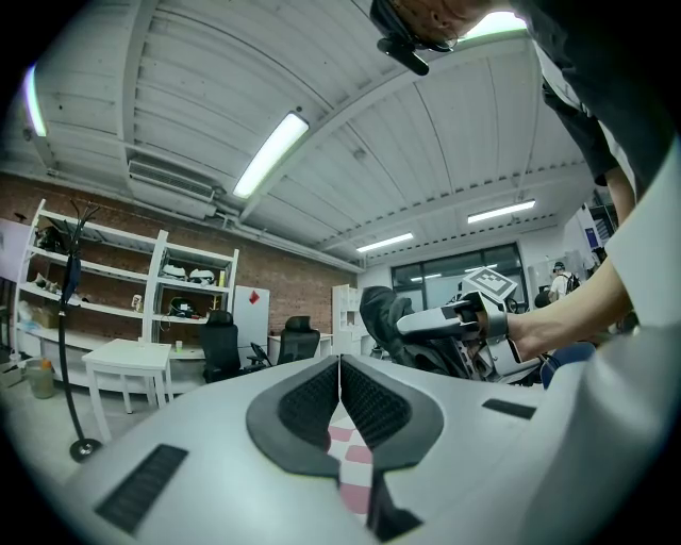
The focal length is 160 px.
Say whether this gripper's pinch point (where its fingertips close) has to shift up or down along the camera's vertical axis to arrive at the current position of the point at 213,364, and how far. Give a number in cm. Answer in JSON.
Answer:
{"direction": "down", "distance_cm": 90.5}

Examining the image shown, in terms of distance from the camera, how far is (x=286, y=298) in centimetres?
326.7

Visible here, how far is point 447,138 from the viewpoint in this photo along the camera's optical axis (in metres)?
1.265

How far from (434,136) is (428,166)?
1.452 feet

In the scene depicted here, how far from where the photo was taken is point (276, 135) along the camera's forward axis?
1.028 meters

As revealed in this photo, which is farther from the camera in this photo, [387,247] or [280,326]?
[387,247]

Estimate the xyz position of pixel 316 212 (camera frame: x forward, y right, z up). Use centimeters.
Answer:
(274.9, -42.1, 111.3)

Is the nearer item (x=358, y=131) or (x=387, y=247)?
(x=358, y=131)

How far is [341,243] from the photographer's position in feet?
11.637

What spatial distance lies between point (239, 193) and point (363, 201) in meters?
1.806

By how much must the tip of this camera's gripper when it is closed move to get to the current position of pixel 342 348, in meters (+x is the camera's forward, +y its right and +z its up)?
(3.666, 0.041, -1.783)

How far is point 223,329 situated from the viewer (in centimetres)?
160.8

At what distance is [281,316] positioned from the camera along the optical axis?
10.161 feet

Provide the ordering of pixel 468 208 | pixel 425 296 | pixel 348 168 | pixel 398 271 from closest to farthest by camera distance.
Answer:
pixel 348 168 < pixel 468 208 < pixel 425 296 < pixel 398 271

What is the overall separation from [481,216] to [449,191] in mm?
709

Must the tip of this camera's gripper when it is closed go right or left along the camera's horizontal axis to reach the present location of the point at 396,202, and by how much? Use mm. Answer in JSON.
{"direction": "right", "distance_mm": 929}

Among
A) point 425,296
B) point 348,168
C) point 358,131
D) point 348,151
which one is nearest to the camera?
point 358,131

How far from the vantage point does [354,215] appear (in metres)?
2.864

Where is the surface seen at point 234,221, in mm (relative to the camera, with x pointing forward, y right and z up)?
(2268, -1706, 854)

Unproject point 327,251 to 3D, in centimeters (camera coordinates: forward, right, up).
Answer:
(452.5, -36.8, 65.0)

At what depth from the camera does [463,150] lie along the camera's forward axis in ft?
4.446

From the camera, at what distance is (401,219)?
104.55 inches

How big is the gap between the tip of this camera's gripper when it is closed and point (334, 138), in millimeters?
1996

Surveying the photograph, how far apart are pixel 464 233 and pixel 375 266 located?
271.4cm

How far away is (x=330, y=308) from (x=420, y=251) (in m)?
2.944

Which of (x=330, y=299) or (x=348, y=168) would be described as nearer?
(x=348, y=168)

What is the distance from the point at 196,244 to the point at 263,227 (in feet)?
4.577
